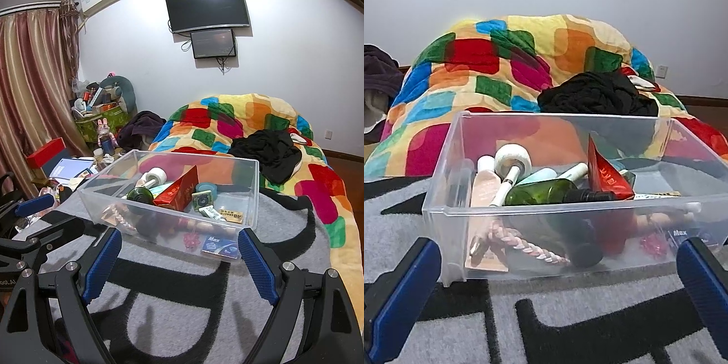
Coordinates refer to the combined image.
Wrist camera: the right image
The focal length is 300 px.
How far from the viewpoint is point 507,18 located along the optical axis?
0.879 metres

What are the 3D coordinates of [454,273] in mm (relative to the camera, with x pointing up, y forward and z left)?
(-69, 208, 68)

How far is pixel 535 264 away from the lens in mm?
215

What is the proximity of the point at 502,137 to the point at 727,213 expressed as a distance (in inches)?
9.31

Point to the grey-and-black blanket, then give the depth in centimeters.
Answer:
[608, 354], 17.2 centimeters

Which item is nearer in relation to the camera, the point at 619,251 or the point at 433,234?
the point at 433,234

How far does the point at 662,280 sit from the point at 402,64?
1.859m

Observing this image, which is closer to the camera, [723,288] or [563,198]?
[723,288]

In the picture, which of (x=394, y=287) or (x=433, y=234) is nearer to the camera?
(x=394, y=287)

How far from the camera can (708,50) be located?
1881mm

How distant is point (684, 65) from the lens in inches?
76.73

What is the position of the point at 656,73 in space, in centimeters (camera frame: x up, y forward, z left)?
(78.2, 196.0, -80.3)

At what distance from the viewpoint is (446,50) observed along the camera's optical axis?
2.521 feet

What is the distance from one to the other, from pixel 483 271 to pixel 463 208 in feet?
0.202

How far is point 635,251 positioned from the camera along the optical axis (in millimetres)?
224

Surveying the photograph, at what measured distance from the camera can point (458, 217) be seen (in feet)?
0.573

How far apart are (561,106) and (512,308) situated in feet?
1.893

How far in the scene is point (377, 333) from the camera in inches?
2.47

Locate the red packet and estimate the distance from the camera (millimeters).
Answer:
(608, 177), 252 millimeters
